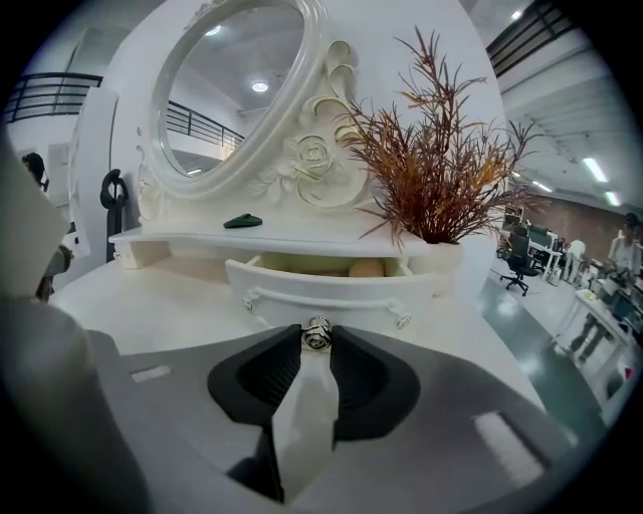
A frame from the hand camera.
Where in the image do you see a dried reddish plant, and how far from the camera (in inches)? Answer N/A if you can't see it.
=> (437,182), 5.2 in
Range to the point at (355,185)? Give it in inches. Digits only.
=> 8.6
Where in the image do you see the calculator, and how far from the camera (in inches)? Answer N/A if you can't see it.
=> N/A
